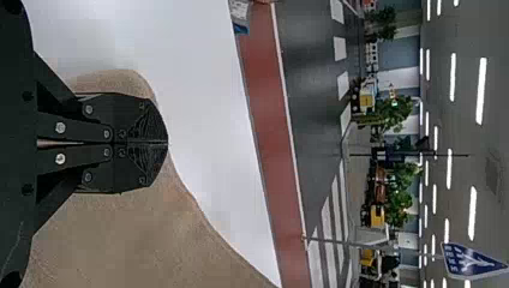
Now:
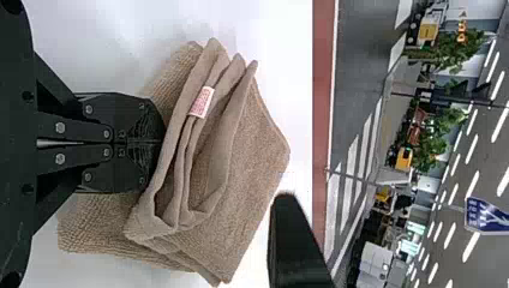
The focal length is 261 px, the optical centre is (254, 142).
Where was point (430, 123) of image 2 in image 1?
[392, 178]
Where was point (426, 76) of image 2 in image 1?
[377, 137]
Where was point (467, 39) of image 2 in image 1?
[399, 103]
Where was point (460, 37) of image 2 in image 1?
[393, 102]
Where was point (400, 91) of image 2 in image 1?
[357, 152]
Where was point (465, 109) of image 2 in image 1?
[417, 162]
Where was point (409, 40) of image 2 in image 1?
[354, 108]
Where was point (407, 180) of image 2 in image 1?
[386, 238]
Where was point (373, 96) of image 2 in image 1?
[334, 159]
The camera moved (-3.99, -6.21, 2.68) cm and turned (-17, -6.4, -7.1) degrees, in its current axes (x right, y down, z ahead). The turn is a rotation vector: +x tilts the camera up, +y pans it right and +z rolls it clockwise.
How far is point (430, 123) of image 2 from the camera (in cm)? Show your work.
Same point in image 1: (392, 178)
Lens distortion: small
With the camera's turn undone = (392, 178) rotated by (17, 6.4, 7.1) degrees = (430, 120)
Disparity in y = 120 - 123 = -3 px, too small to triangulate
Estimated depth ≈ 1093.3 cm
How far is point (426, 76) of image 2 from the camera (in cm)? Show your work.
Same point in image 1: (377, 137)
Lens distortion: small
With the camera's turn undone = (377, 137) rotated by (17, 6.4, 7.1) degrees = (426, 73)
Disparity in y = 73 - 76 = -3 px, too small to triangulate
Estimated depth ≈ 884.1 cm
